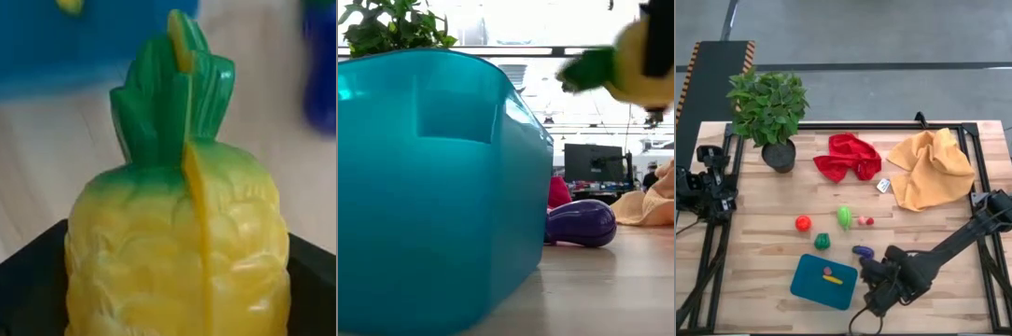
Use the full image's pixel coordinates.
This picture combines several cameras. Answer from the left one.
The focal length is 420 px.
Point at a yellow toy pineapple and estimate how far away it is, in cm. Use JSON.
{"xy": [175, 258], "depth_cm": 7.1}
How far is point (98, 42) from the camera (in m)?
0.19
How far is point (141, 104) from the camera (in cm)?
8.2
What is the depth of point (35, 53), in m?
0.20
